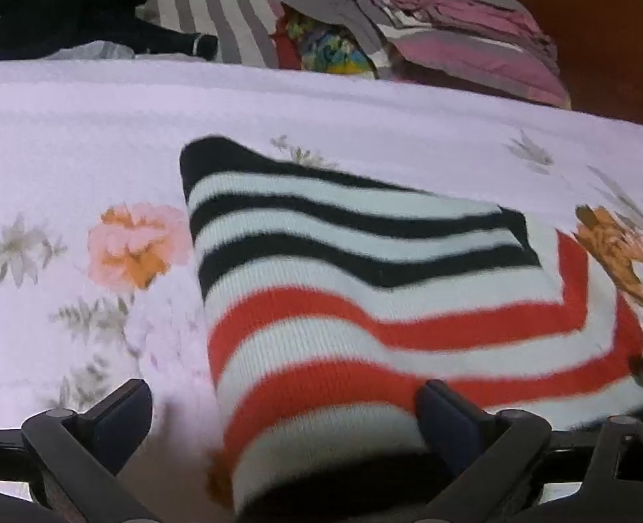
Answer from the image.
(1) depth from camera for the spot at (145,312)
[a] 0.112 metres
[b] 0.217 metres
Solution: b
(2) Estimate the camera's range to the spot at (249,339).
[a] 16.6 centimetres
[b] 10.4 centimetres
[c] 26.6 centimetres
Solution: a
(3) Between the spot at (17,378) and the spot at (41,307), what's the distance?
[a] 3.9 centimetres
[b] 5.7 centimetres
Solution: a
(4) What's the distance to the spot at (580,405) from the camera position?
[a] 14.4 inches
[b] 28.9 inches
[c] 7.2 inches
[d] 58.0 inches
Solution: c
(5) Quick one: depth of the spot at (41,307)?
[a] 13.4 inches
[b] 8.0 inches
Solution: b
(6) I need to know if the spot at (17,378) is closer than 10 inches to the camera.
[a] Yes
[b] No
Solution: a
